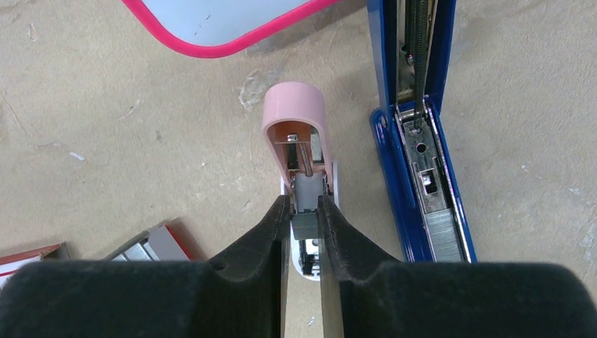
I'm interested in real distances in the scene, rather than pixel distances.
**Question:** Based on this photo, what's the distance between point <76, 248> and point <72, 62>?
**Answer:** Approx. 11 cm.

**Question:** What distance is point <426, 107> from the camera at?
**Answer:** Approx. 14 cm.

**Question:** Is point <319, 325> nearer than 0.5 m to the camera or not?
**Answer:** Yes.

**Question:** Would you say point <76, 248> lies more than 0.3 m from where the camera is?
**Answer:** No.

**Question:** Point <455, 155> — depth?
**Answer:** Approx. 17 cm.

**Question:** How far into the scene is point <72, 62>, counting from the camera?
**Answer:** Approx. 19 cm.

